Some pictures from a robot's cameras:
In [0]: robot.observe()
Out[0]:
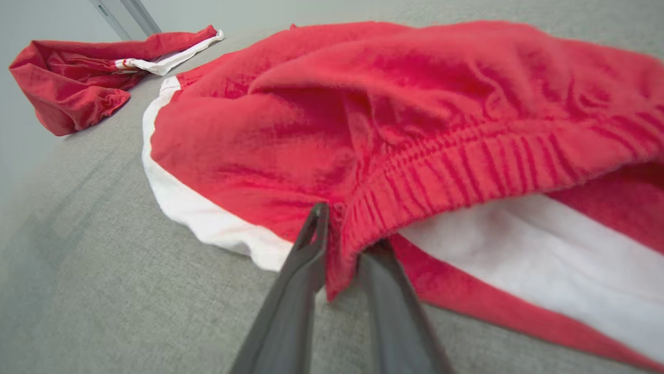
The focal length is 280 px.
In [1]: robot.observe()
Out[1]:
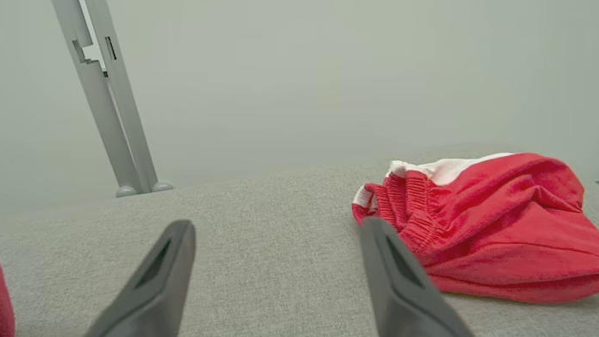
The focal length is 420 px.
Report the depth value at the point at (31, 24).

In this image, the depth of the point at (31, 24) is roughly 0.626 metres.

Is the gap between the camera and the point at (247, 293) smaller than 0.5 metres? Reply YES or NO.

YES

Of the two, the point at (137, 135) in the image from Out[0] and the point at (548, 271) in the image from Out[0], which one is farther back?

Of the point at (137, 135) in the image from Out[0] and the point at (548, 271) in the image from Out[0], the one farther from the camera is the point at (137, 135) in the image from Out[0].

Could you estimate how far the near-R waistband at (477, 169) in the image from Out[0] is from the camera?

The near-R waistband at (477, 169) in the image from Out[0] has a depth from the camera of 0.074 metres.

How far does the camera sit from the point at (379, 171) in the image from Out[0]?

The point at (379, 171) in the image from Out[0] is at a depth of 0.086 metres.

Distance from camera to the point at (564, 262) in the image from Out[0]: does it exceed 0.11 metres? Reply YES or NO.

NO

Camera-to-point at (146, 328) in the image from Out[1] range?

Looking through the camera, the point at (146, 328) in the image from Out[1] is about 0.076 metres away.

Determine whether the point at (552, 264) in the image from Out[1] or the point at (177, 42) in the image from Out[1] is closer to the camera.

Depth-wise, of the point at (552, 264) in the image from Out[1] and the point at (177, 42) in the image from Out[1], the nearer is the point at (552, 264) in the image from Out[1].

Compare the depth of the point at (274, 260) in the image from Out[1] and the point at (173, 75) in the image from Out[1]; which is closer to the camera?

Depth-wise, of the point at (274, 260) in the image from Out[1] and the point at (173, 75) in the image from Out[1], the nearer is the point at (274, 260) in the image from Out[1].

